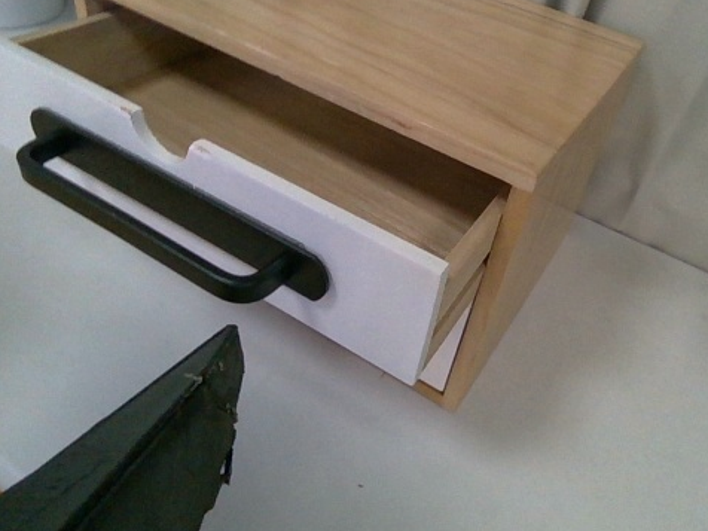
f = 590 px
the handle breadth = 3.8 cm
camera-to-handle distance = 27.5 cm
